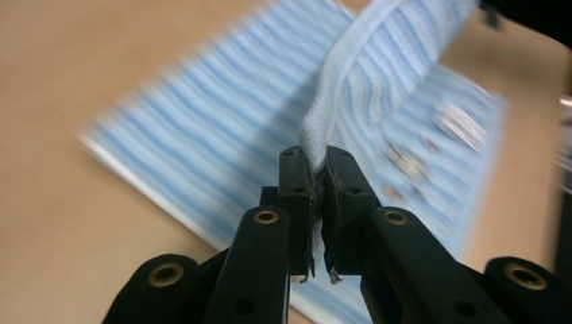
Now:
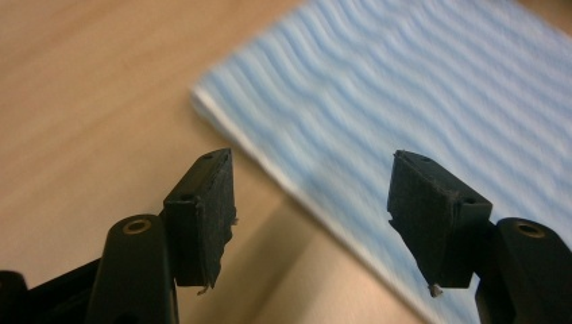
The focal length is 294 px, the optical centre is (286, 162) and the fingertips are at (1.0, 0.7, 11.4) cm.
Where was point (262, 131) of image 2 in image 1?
[155, 174]
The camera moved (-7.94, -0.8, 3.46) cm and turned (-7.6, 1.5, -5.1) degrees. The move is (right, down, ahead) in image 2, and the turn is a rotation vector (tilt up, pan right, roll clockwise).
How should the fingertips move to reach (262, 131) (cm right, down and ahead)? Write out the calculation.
Same point in image 1: (155, 174)
Lens distortion: small
With the camera's turn undone = (155, 174) rotated by (7.6, -1.5, 5.1) degrees = (146, 123)
Parallax in x = 146 - 262 = -116 px
Pixels from centre = 146 - 286 = -140 px
Depth = (focal length · move right - pixels from centre · move ahead) / parallax = (294 · (-7.94) - (-140) · 3.46) / (-116) = (-2334.36 - (-484.4)) / (-116) = -1849.96 / (-116) = 15.9 cm
Right of the camera = (x - centre x) · depth / focal length = (262 - 286) · 15.9 / 294 = -1.3 cm
Down from the camera = (y - centre y) · depth / focal length = (131 - 162) · 15.9 / 294 = -1.7 cm
From the fingertips = (right, down, depth) - fingertips = (-1.3, -1.7, 15.9) - (1.0, 0.7, 11.4) = (-2.3, -2.4, 4.5) cm
Between the fingers? no
